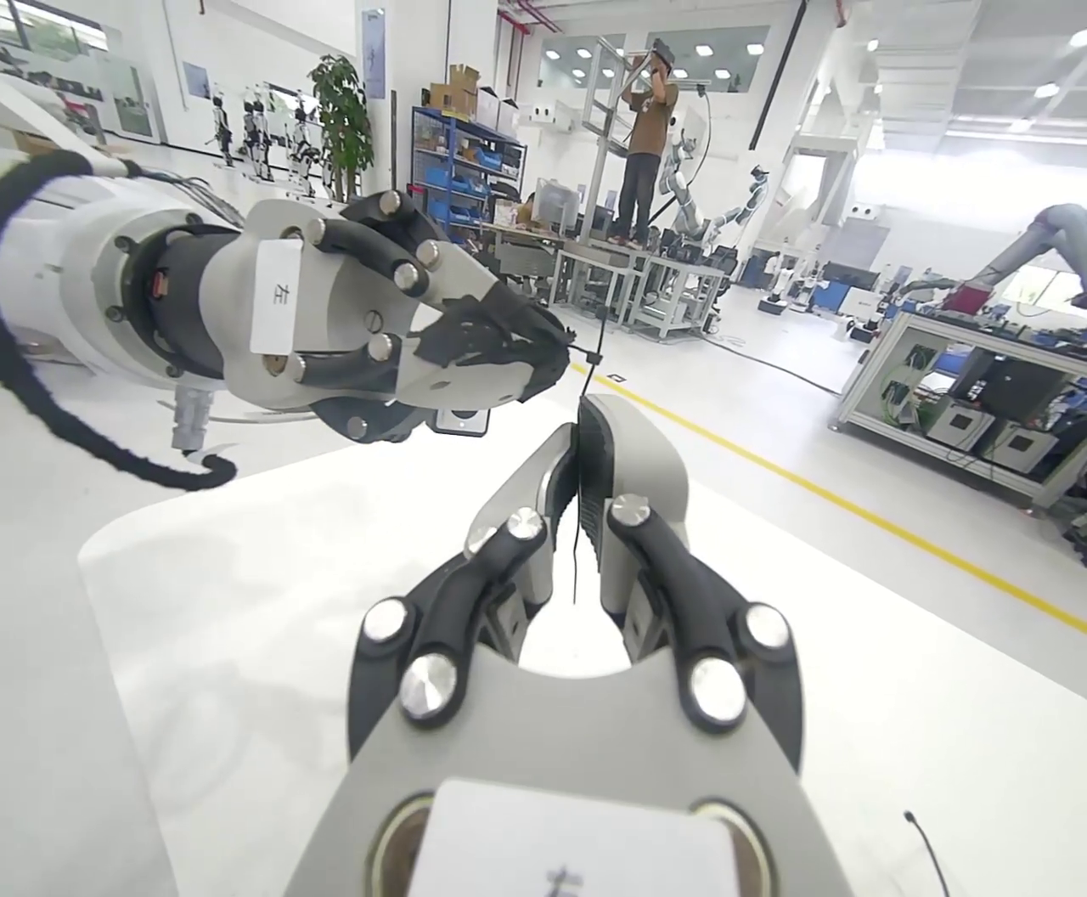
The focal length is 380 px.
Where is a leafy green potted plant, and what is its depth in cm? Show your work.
Position in the image: (341, 101)
Edge pixels: (323, 130), (369, 121)
Size in the image = √((369 - 323)² + (130 - 121)²) = 47 px
Real size ≈ 52.9 cm
Distance from the camera = focal length · real size / size in the image = 380 · 52.9 / 47 = 427.7 cm
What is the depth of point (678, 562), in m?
0.07
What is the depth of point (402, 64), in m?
4.25
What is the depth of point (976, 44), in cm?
417.3
